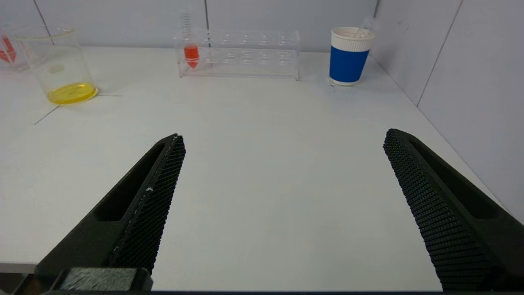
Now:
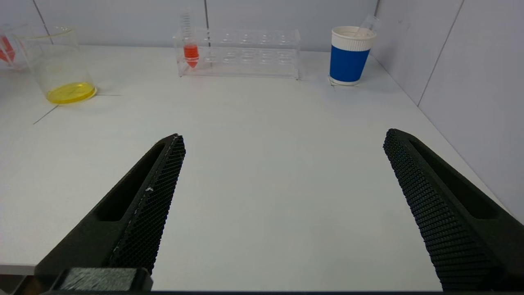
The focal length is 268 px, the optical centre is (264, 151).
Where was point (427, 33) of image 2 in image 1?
[426, 34]
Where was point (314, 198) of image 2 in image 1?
[313, 198]
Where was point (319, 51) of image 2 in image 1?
[319, 52]
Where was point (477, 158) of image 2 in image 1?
[476, 158]
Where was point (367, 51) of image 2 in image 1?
[367, 52]
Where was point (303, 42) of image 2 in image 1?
[302, 43]
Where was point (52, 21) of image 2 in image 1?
[53, 21]
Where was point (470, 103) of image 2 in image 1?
[468, 104]
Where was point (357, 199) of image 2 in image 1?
[356, 199]
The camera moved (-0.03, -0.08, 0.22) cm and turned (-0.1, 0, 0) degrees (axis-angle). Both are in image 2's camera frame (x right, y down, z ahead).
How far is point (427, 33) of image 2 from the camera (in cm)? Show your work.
In image 1: (426, 34)
Lens distortion: small
Corrected for the turn = (426, 34) rotated by (0.1, 0, 0) degrees = (426, 33)
Disparity in x = 426 - 427 = -1 px, too small to triangulate
Estimated depth ≈ 42.8 cm
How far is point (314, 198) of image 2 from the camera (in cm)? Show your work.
In image 1: (313, 198)
Lens distortion: small
Corrected for the turn = (313, 198) rotated by (0.1, 0, 0) degrees = (313, 198)
Disparity in x = 313 - 314 = -1 px, too small to triangulate
Estimated depth ≈ 28.4 cm
